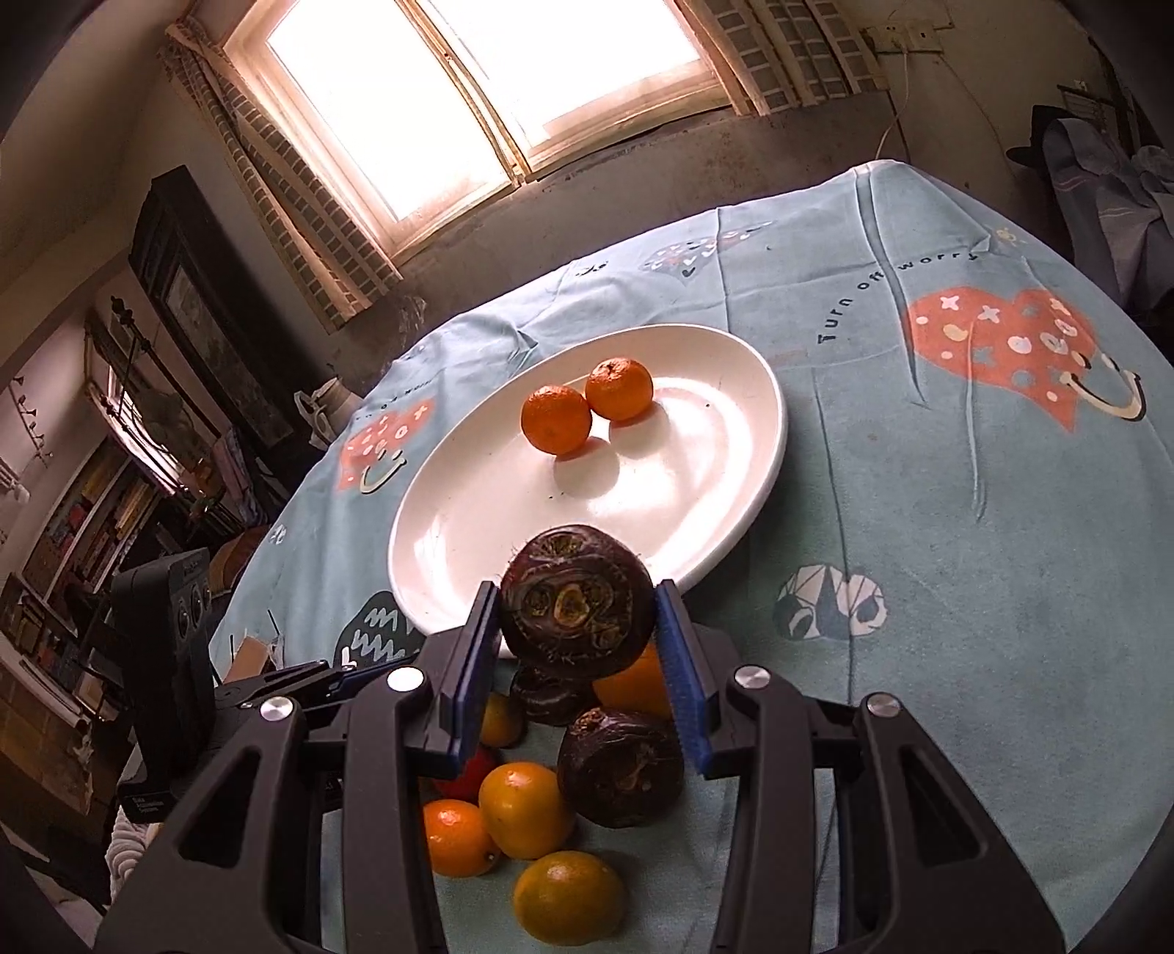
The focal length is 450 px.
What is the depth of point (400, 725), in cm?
6.4
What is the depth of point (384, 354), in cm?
137.3
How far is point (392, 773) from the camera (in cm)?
5.2
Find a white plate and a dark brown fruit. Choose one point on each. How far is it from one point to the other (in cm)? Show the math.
White plate: pixel (679, 481), depth: about 23.8 cm
Dark brown fruit: pixel (577, 594), depth: about 11.3 cm
Offset in the image plane: about 6.0 cm
Depth offset = 23.8 - 11.3 = 12.5 cm
Straight-line distance = sqrt(offset in the image plane^2 + depth offset^2) = sqrt(6.0^2 + 12.5^2) = 13.9 cm
